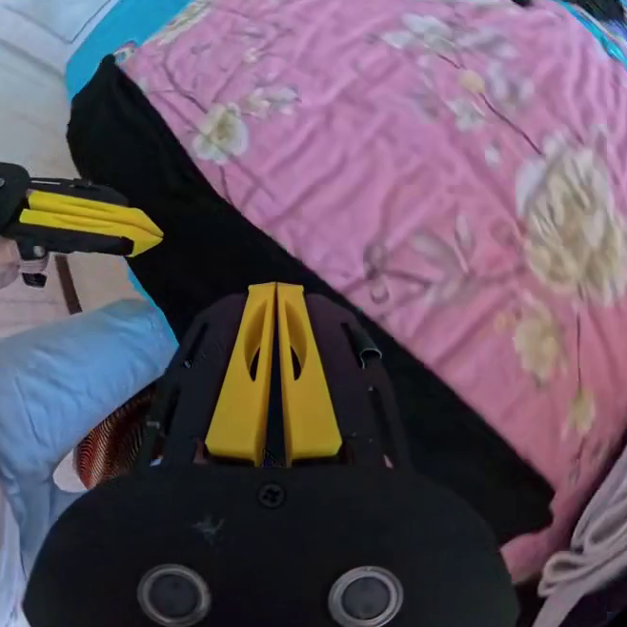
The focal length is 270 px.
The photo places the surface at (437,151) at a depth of 0.249 m.
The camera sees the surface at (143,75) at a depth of 0.319 m.
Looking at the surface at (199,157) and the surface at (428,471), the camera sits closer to the surface at (428,471).
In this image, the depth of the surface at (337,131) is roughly 0.266 m.
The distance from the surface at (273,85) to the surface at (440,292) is 0.333 m.
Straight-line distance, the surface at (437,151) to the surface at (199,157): 0.307 m.
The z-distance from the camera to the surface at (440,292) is 0.254 m.
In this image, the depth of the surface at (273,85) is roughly 0.271 m.
